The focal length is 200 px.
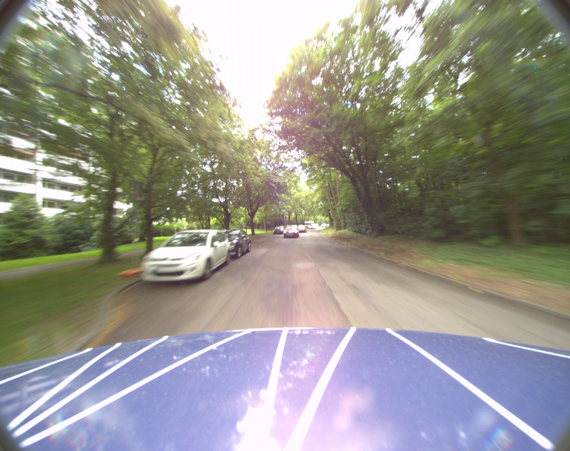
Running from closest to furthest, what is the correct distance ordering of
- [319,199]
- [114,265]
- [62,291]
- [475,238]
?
[62,291] < [475,238] < [114,265] < [319,199]

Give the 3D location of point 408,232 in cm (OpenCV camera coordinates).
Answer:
(735, 29, 1205)

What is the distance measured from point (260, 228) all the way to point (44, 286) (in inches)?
2564

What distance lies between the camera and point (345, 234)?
21.3m

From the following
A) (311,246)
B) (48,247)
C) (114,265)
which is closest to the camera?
(114,265)

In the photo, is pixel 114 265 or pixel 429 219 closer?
pixel 114 265

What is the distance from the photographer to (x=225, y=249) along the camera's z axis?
808 cm

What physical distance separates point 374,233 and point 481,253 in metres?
7.80

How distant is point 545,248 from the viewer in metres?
5.89

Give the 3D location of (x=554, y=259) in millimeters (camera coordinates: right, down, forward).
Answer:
(6944, 816, 5175)

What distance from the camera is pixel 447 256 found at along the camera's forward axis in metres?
7.32

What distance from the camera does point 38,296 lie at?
493cm

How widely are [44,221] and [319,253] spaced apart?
24.0 m

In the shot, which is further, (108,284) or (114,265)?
(114,265)

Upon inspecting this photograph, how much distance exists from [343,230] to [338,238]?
24.3ft

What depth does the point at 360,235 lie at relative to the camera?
59.2 feet

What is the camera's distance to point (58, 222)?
2236 centimetres

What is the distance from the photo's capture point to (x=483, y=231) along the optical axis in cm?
704

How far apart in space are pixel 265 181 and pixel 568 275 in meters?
18.4

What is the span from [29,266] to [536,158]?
20.7 m

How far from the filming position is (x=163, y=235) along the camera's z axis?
38451 mm

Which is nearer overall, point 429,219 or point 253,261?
point 253,261

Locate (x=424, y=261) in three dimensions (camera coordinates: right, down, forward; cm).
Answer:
(531, 131, 768)
